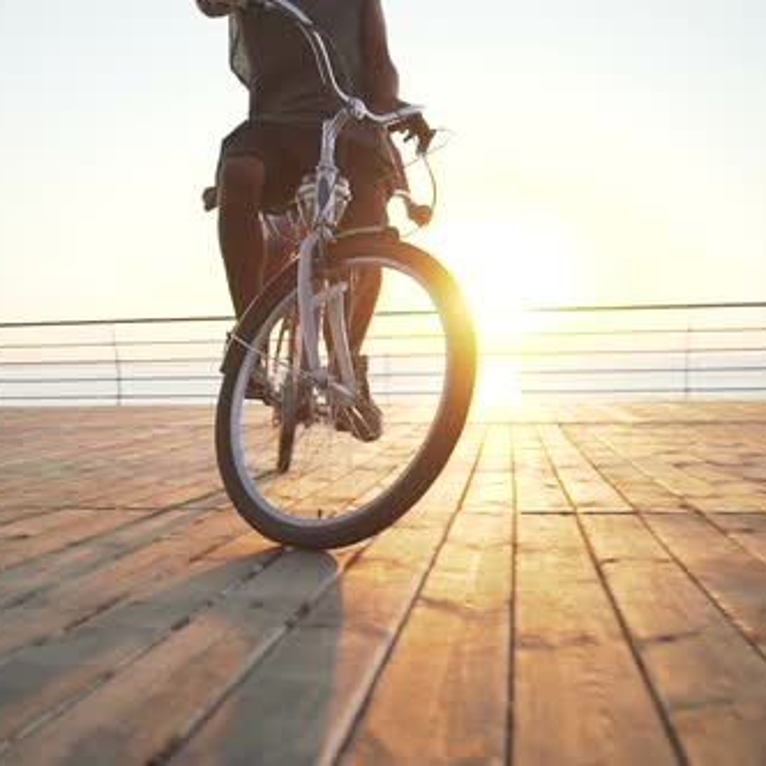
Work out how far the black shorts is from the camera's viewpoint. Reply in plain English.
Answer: 239 cm from the camera.
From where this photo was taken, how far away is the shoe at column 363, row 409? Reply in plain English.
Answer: 222 cm from the camera.
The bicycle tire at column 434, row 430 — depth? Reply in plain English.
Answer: Its depth is about 192 cm.
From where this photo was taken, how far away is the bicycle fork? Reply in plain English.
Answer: It's about 216 cm away.
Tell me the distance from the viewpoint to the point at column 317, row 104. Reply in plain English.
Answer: About 236 cm from the camera.
